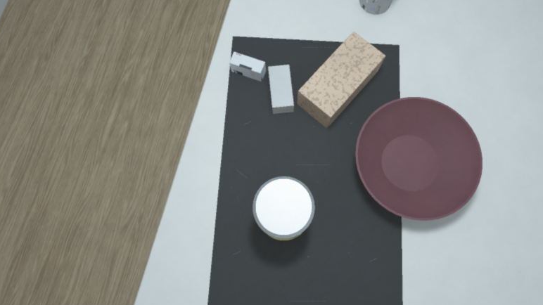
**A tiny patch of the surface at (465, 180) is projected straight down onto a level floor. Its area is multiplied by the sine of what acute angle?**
45°

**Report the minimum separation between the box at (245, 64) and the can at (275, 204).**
17.3 cm

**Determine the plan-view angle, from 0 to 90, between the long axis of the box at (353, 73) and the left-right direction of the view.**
48°

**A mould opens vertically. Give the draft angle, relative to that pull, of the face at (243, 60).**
90°

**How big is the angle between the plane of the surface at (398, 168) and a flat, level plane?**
0°

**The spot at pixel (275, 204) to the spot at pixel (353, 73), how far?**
23.1 cm

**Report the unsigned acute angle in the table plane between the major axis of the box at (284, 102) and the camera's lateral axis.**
84°

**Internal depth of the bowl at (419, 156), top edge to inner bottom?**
4.1 cm

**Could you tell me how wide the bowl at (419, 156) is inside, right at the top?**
17.0 cm

